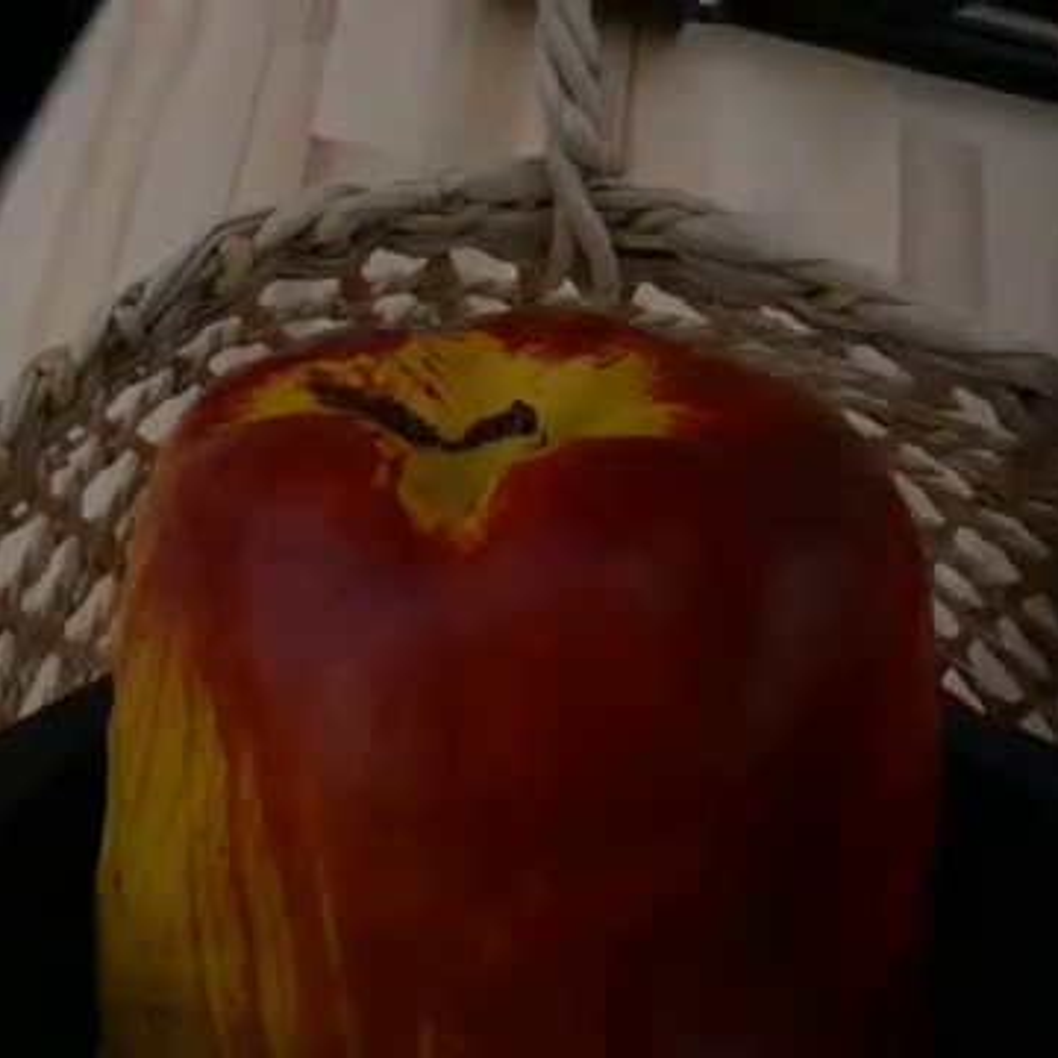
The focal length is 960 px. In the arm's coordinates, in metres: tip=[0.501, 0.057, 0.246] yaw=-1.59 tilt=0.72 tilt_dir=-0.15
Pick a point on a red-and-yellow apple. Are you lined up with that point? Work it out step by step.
Red-and-yellow apple: at (524, 733)
Spot straight below the gripper: (512, 704)
Gap right in the picture ≈ -0.009 m
Gap up in the picture ≈ -0.011 m
Picture right, in the arm's axes = (cos(yaw), sin(yaw)) = (cos(-1.59), sin(-1.59)) = (-0.019, -1.000)
Picture up, in the arm's axes = (-sin(yaw), cos(yaw)) = (1.000, -0.019)
Move = gap right × picture right + gap up × picture up = -0.009 × (-0.019, -1.000) + (-0.011) × (1.000, -0.019) = (-0.011, 0.009) m
Target = tip + move = (0.501, 0.057) + (-0.011, 0.009) = (0.490, 0.066) m
Length of the move = √((-0.011)² + 0.009²) = 0.014 m
Lined up (within 0.02 m)? 0.014 < 0.02, so yes
